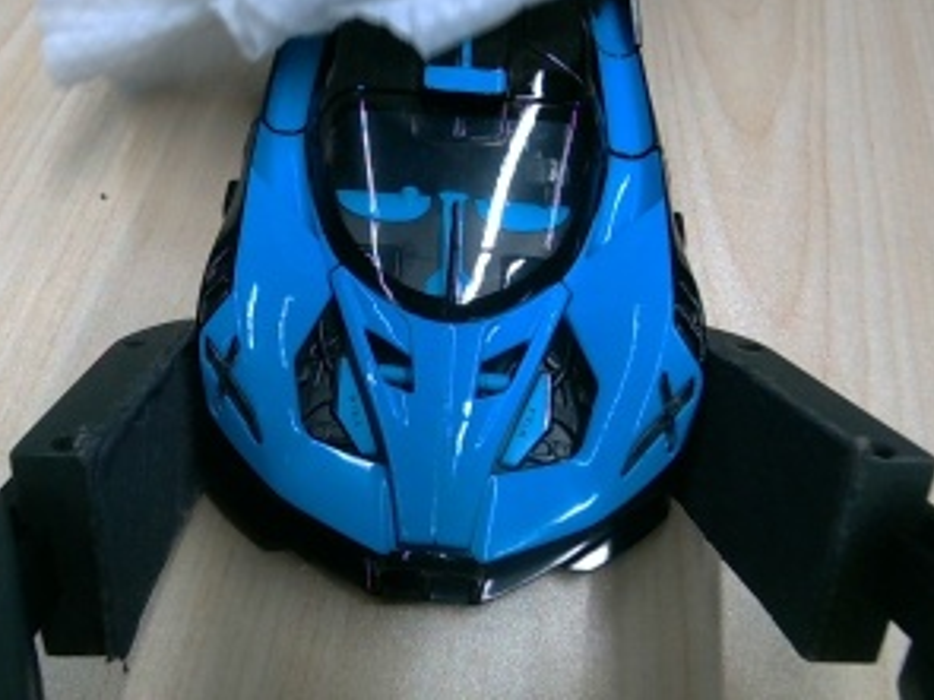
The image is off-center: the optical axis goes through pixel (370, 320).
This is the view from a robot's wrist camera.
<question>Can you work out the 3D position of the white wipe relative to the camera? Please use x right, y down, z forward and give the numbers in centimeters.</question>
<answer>(-3.3, -5.0, 10.9)</answer>
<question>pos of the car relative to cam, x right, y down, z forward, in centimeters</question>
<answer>(1.0, 0.1, 8.1)</answer>
